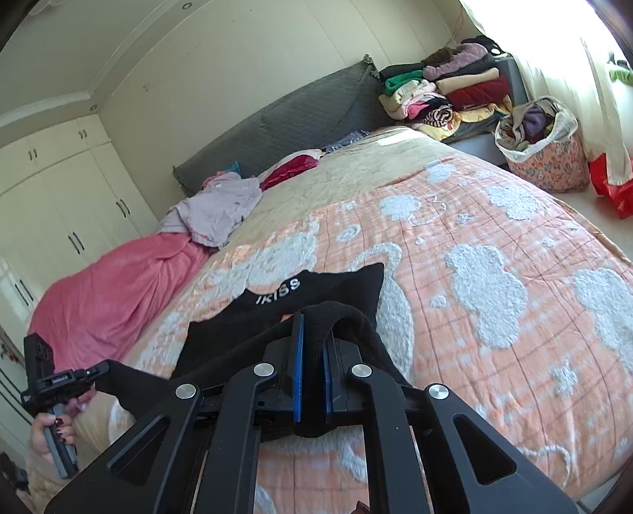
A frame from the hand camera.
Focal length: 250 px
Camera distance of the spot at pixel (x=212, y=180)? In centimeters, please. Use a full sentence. The estimated depth of the spot at pixel (x=212, y=180) from the camera is 170.8 cm.
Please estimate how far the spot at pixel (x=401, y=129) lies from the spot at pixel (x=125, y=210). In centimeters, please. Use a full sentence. Taking depth into account, the spot at pixel (x=401, y=129) and the spot at pixel (x=125, y=210) are 281.9 cm apart.
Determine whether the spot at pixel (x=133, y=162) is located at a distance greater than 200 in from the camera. No
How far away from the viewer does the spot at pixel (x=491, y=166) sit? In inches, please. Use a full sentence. From the viewpoint of this photo, the spot at pixel (x=491, y=166) is 19.4 in away.
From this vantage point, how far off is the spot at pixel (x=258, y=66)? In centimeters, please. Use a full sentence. Measured from the camera, the spot at pixel (x=258, y=66) is 177.5 cm away.
